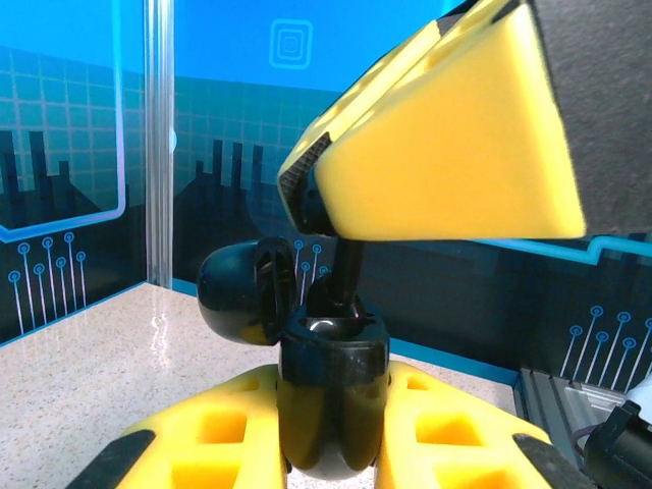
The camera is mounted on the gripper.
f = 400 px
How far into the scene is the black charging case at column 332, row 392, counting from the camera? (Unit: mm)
Estimated at 65 millimeters.
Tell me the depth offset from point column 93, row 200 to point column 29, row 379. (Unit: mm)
Close to -184 millimeters.
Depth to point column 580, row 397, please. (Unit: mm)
About 591 millimeters from the camera.
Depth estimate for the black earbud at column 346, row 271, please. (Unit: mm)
Somewhere near 78 millimeters.
